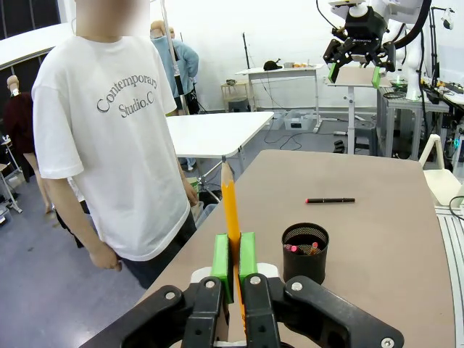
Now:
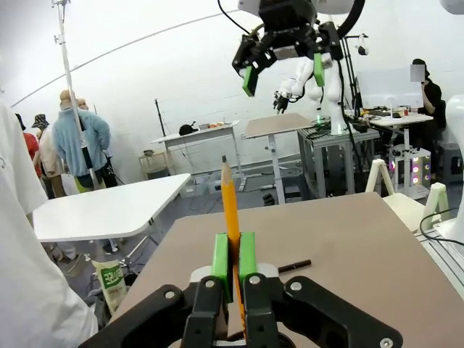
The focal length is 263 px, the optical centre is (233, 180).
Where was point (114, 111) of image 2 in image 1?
[200, 40]
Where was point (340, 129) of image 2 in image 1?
[414, 95]
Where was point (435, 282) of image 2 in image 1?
[432, 240]
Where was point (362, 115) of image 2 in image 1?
[438, 86]
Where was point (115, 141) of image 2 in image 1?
[199, 68]
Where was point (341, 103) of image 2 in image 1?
[418, 71]
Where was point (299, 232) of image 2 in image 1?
[353, 178]
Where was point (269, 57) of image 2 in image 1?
[347, 56]
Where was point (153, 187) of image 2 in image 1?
[238, 121]
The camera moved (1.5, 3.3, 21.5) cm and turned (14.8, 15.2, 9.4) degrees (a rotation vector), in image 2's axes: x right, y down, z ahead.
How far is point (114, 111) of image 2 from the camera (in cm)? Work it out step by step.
Match in image 1: (200, 40)
Lens distortion: too large to triangulate
Depth by eye ≈ 415.9 cm
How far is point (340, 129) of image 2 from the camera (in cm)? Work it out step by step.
Match in image 1: (414, 95)
Lens distortion: too large to triangulate
Depth by eye ≈ 213.8 cm
